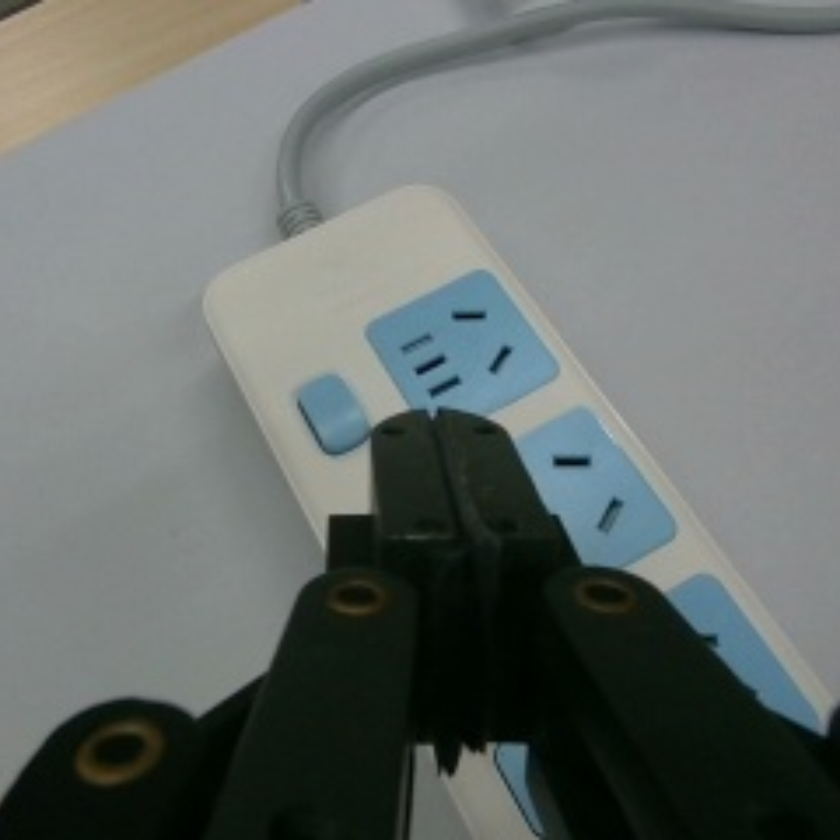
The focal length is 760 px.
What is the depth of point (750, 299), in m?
0.210
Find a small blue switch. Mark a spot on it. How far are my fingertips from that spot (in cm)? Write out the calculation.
Where the fingertips would meet: pixel (435, 471), depth ≈ 11.4 cm
Small blue switch: pixel (330, 411), depth ≈ 17.0 cm
Forward = object depth − fingertip depth = 17.0 − 11.4 = 5.6 cm
Right of the fingertips ≈ -1.9 cm
Down from the fingertips ≈ -1.0 cm
Straight-line distance = √(forward² + right² + down²) = √(5.6² + (-1.9)² + (-1.0)²) = 6.0 cm
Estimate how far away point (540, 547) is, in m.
0.080
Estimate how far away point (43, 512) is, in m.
0.198
